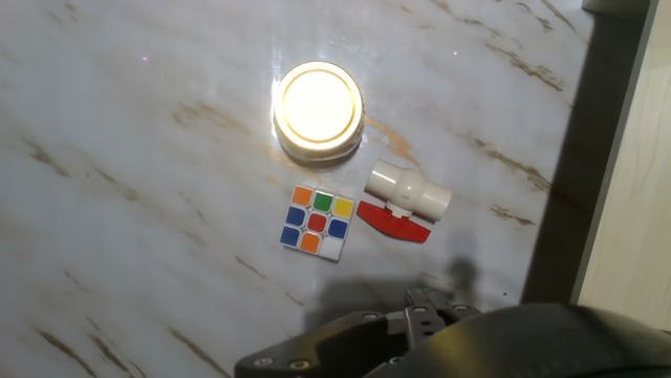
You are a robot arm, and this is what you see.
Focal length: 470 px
the spot at pixel x=243, y=228 depth value ... 46.1 cm
the spot at pixel x=514, y=75 depth value ... 46.8 cm
the spot at pixel x=334, y=111 depth value ... 37.7 cm
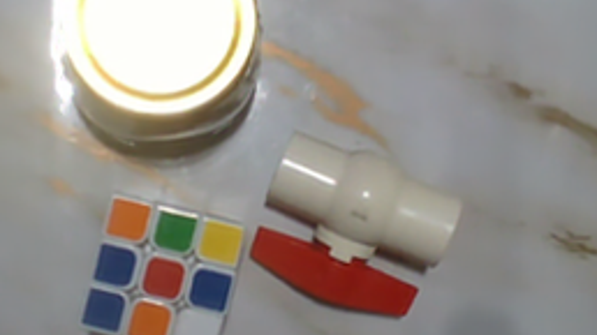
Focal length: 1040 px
the spot at pixel x=505, y=31 depth value ... 47.6 cm
the spot at pixel x=220, y=162 depth value ... 45.9 cm
the spot at pixel x=52, y=206 depth value ... 44.9 cm
